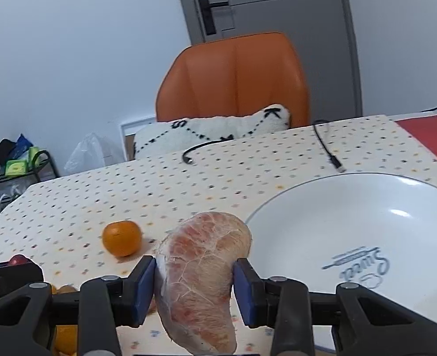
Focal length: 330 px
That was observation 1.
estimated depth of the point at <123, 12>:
153.8cm
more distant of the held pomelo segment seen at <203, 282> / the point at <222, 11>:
The point at <222, 11>
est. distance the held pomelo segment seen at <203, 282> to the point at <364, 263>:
18.5cm
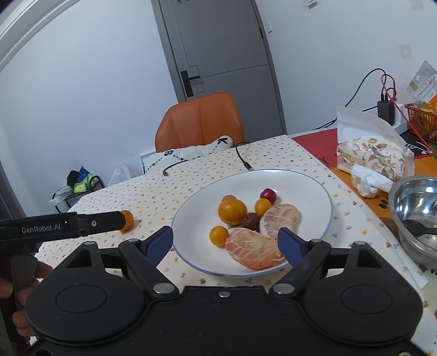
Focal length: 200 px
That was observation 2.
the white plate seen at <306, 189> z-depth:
27.0cm
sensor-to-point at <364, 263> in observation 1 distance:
25.0cm
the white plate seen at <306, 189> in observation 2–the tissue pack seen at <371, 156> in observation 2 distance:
13.3cm
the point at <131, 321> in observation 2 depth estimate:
3.9cm
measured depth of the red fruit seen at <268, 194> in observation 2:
28.9cm
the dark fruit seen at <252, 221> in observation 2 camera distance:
24.9cm
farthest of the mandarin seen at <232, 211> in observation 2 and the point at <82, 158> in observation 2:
The point at <82, 158> in observation 2
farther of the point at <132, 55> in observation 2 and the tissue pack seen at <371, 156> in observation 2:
The point at <132, 55> in observation 2
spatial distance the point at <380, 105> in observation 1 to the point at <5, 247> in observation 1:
165.7cm
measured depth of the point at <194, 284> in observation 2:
21.2cm
